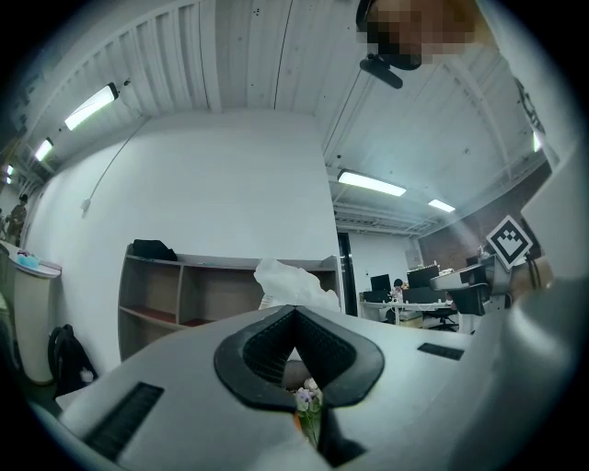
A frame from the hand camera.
Is the point at column 358, row 254 nearer the camera than the wad near column 289, row 287, or is it the reverse?
a. the wad near column 289, row 287 b. the point at column 358, row 254
Answer: a.
Is the point at column 379, row 208 nearer the camera than the point at column 355, row 226, or is it the reverse?
a. the point at column 355, row 226 b. the point at column 379, row 208
Answer: b.
Is the point at column 325, row 141 nearer the camera than the point at column 355, row 264, or is it the reverse?
a. the point at column 325, row 141 b. the point at column 355, row 264
Answer: a.
Is the point at column 406, row 228 nearer the camera than the point at column 378, row 148, or is it the reverse?
a. the point at column 406, row 228 b. the point at column 378, row 148
Answer: b.
Length of the straight line joining the point at column 355, row 226 and the wad near column 289, row 287?
a. 3.9 m b. 7.2 m
Answer: a.
The point at column 379, row 208 to the point at column 325, row 141, how far?
a. 0.7 m b. 1.5 m c. 1.0 m d. 2.2 m
Answer: d.
